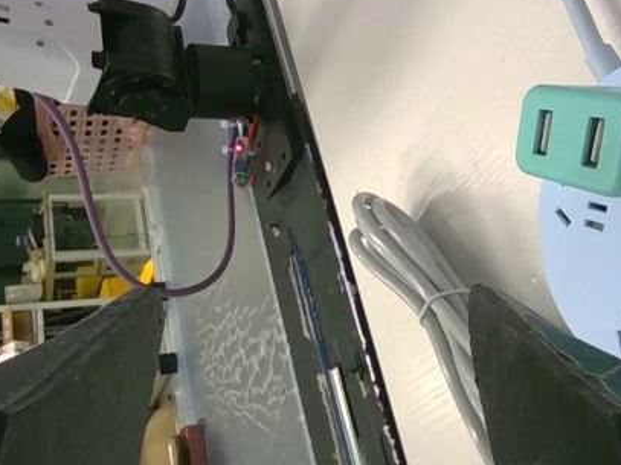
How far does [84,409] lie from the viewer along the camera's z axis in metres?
0.101

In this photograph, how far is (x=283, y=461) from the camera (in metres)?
0.562

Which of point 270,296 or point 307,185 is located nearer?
point 307,185

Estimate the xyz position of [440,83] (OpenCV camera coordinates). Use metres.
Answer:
(0.068, -0.079, 0.345)

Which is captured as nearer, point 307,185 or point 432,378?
point 432,378

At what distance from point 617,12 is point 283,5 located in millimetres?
342

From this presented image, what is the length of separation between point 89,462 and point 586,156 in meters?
0.135

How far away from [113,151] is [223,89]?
566 millimetres

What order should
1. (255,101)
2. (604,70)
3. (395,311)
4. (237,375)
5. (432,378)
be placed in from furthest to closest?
(237,375), (255,101), (395,311), (432,378), (604,70)

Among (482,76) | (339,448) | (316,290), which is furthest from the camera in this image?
(316,290)

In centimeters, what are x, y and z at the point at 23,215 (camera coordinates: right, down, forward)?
(-219.9, -13.0, 506.9)

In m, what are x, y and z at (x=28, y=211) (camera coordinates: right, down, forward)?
(-2.175, -0.166, 5.095)

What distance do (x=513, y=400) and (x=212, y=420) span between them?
0.683 meters

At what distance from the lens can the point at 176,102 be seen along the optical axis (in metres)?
0.511

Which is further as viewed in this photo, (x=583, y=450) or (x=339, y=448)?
(x=339, y=448)

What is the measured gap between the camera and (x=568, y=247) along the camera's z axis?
0.760 ft

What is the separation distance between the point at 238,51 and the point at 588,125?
1.375 feet

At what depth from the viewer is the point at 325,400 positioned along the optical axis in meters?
0.474

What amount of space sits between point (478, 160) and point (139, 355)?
0.753ft

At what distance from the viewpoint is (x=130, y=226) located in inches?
201.65

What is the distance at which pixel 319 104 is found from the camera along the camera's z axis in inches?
18.94

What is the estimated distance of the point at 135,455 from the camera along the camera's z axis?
0.423ft

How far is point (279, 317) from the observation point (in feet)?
1.820
